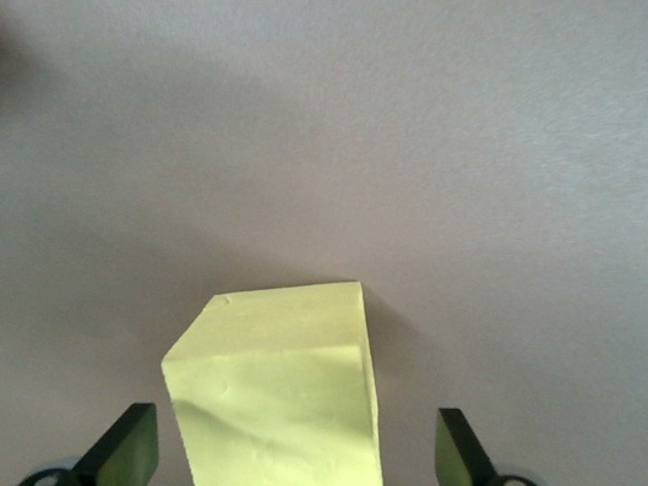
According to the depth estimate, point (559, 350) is 19.5 centimetres from the camera.
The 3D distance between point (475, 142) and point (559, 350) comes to 9.4 centimetres.
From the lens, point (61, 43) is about 18.2 centimetres away.
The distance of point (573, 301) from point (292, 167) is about 12.5 centimetres.
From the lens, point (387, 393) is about 20.6 centimetres away.
